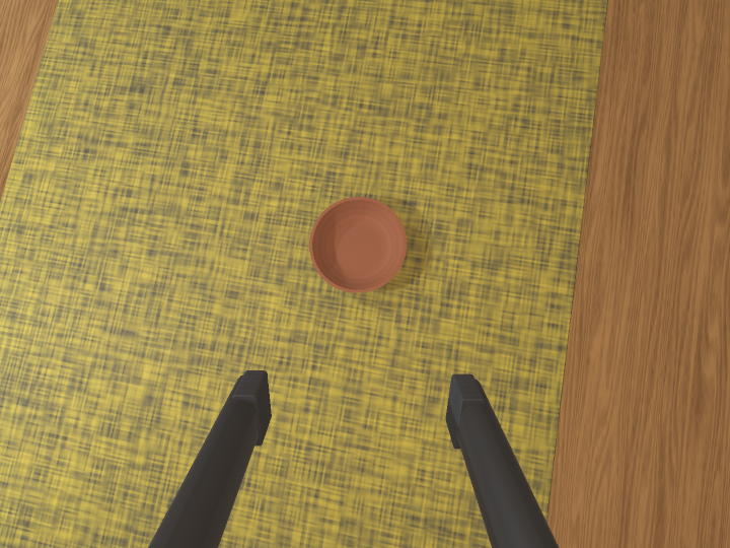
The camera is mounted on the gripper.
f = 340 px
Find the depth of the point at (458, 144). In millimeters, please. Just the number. 349
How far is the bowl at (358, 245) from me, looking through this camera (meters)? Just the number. 0.340
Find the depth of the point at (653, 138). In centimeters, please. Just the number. 109.6
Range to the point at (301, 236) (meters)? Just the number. 0.349
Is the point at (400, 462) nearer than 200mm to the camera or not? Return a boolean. false
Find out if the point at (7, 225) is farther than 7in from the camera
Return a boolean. true
